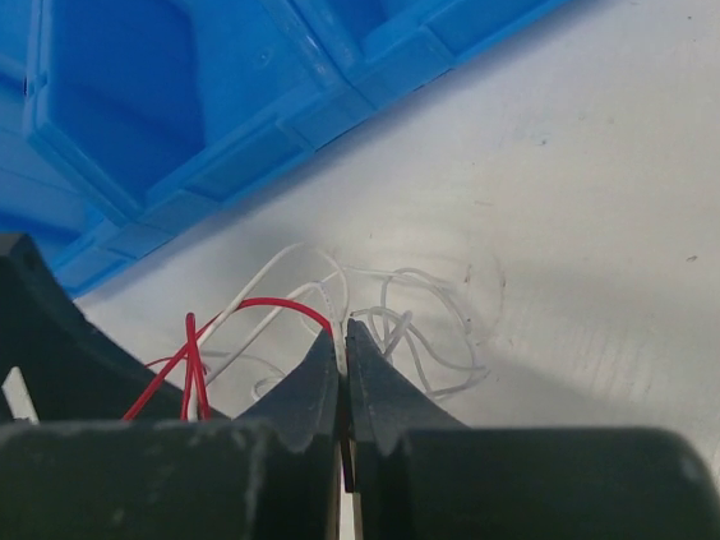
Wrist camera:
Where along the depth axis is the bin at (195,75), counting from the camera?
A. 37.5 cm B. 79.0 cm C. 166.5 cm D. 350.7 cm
A
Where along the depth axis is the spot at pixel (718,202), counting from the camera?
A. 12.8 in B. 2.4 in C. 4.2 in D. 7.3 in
D
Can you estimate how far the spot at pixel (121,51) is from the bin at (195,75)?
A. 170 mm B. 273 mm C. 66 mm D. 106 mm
C
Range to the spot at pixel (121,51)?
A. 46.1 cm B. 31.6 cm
B
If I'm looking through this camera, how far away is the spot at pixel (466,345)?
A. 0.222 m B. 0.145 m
A
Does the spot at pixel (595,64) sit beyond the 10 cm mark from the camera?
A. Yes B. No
A
